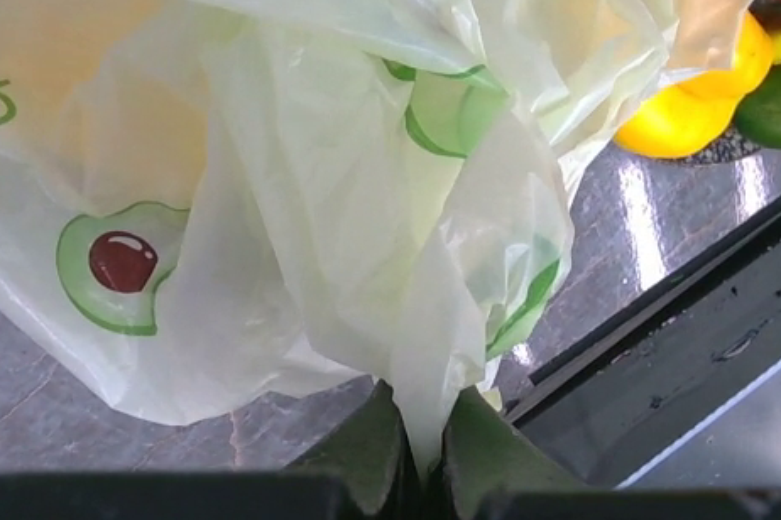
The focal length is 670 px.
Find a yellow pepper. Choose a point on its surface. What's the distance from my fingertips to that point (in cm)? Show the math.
Where the fingertips would meet: at (426, 355), depth ≈ 14.9 cm
Yellow pepper: at (685, 113), depth ≈ 27.6 cm
Ahead = object depth - fingertip depth = 27.6 - 14.9 = 12.7 cm
Right of the fingertips ≈ 10.7 cm
Down from the fingertips ≈ -8.5 cm
Total distance = √(ahead² + right² + down²) = √(12.7² + 10.7² + (-8.5)²) = 18.7 cm
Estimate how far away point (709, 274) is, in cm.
44.2
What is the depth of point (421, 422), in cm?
9.8
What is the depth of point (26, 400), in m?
0.27
